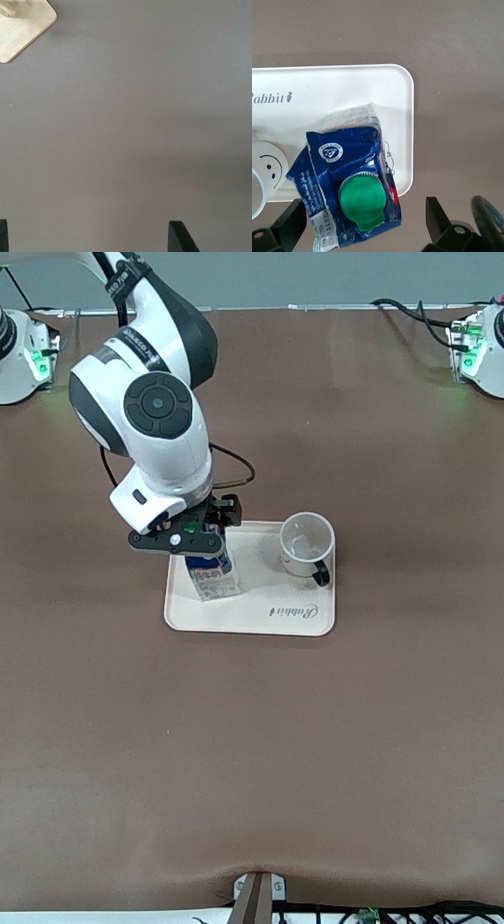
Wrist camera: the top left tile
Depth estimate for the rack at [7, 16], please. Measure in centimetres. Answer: About 53.7 cm from the camera.
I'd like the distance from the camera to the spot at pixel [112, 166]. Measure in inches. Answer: 24.6 in or so.
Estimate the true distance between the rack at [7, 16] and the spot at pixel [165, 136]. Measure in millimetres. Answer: Estimated: 417 mm.
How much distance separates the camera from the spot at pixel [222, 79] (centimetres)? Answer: I'd say 60.5 cm.
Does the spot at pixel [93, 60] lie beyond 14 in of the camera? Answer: Yes.
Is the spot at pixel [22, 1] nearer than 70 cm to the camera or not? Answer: Yes.
